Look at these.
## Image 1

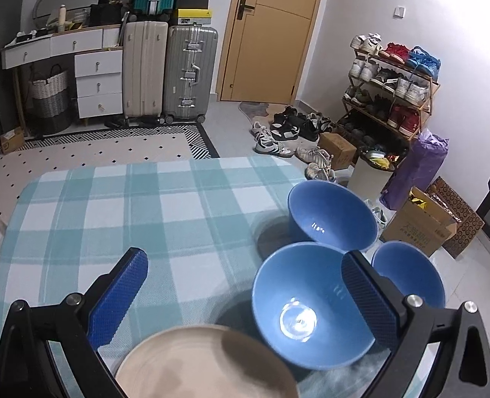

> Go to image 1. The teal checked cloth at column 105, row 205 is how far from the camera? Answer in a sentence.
The range from the camera to the teal checked cloth at column 105, row 205 is 0.44 m.
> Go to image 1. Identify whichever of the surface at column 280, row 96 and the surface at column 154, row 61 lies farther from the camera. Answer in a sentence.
Between the surface at column 280, row 96 and the surface at column 154, row 61, the more distant from the lens is the surface at column 280, row 96.
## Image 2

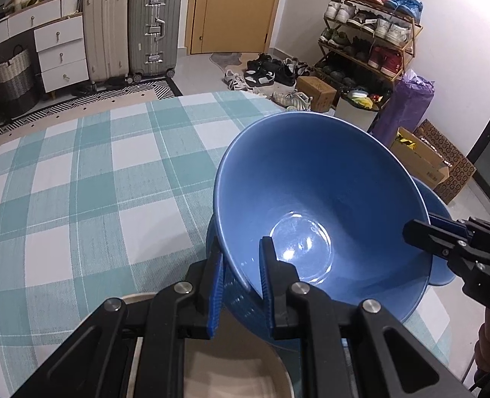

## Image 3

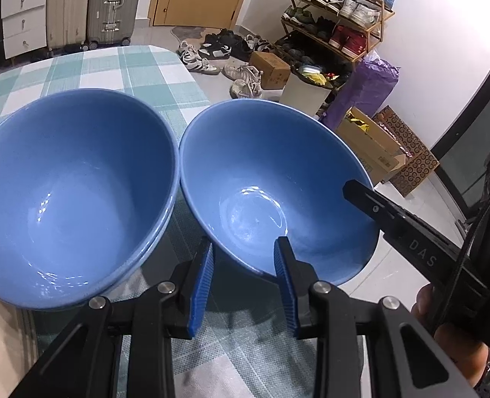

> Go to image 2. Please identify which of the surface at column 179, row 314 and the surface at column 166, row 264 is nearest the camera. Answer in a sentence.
Measured from the camera, the closer of the surface at column 179, row 314 and the surface at column 166, row 264 is the surface at column 179, row 314.
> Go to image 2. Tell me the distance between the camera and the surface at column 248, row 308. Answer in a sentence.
The range from the camera to the surface at column 248, row 308 is 0.12 m.
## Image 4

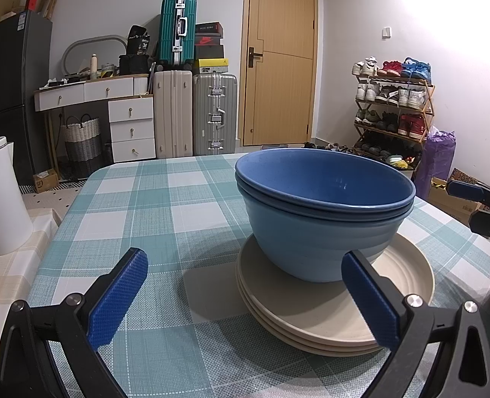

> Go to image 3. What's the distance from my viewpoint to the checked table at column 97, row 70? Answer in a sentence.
The checked table at column 97, row 70 has a depth from the camera of 0.35 m.
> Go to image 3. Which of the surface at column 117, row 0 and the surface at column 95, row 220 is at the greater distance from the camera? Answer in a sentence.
Depth comparison of the surface at column 117, row 0 and the surface at column 95, row 220: the farther is the surface at column 117, row 0.
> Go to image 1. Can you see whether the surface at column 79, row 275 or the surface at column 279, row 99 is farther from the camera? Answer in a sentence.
When the surface at column 79, row 275 and the surface at column 279, row 99 are compared by camera distance, the farther is the surface at column 279, row 99.
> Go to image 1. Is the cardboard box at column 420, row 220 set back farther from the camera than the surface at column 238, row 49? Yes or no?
No
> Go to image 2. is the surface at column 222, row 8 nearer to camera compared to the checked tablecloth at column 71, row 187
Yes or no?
No
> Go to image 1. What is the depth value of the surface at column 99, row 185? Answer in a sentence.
The surface at column 99, row 185 is at a depth of 0.48 m.
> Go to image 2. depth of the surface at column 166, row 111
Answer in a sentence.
The surface at column 166, row 111 lies at roughly 0.50 m from the camera.
